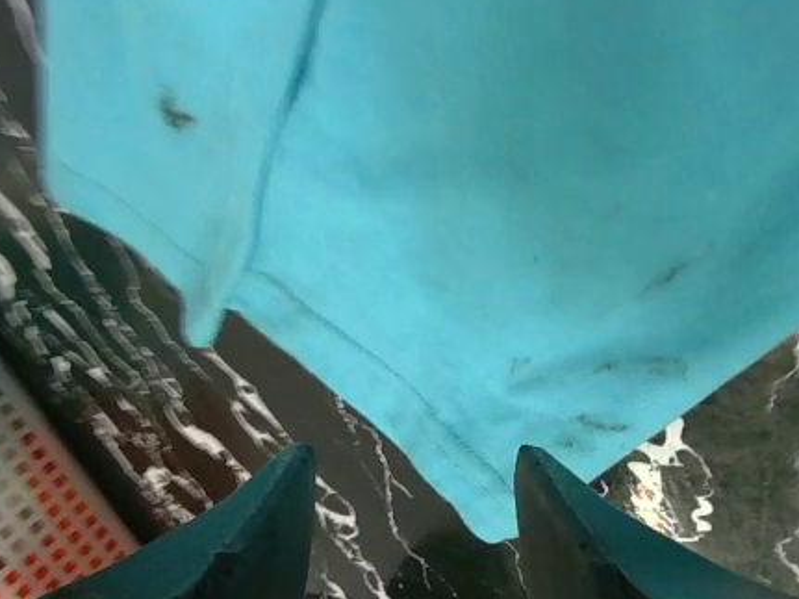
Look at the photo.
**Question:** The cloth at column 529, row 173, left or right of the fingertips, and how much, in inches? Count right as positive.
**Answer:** 1.0

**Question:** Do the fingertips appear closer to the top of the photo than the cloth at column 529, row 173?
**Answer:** no

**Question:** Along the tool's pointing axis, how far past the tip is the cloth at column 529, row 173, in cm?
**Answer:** 5.7

